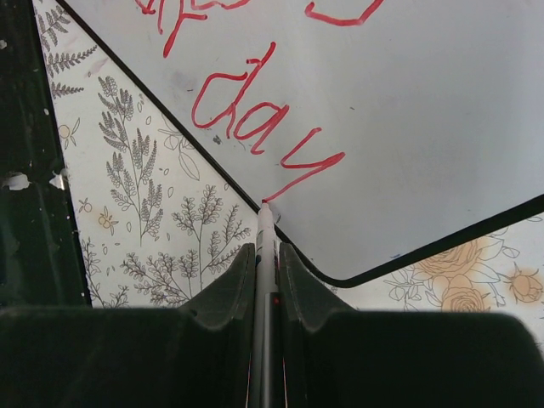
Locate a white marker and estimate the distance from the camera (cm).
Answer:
(265,242), 15.5 cm

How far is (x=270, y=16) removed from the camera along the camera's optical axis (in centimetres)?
13.3

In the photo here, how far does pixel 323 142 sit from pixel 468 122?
0.060 m

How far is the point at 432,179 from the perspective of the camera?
135 millimetres

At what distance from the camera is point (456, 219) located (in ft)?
0.453

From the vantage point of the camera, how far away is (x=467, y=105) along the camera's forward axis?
113mm

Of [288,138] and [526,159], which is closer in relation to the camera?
[526,159]

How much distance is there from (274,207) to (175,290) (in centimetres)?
8.7

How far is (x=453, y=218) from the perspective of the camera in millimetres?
139

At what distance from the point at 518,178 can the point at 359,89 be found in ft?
0.213

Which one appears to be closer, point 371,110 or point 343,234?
point 371,110

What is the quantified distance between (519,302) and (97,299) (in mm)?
273

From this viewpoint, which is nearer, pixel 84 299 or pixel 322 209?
pixel 322 209

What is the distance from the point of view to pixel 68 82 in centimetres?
21.4

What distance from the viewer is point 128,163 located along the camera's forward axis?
21.5 centimetres

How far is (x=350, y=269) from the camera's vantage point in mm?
195

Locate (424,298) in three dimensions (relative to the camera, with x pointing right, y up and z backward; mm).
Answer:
(96, -57, -209)

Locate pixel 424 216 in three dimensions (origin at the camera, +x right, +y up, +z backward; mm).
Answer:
(67, -4, -146)
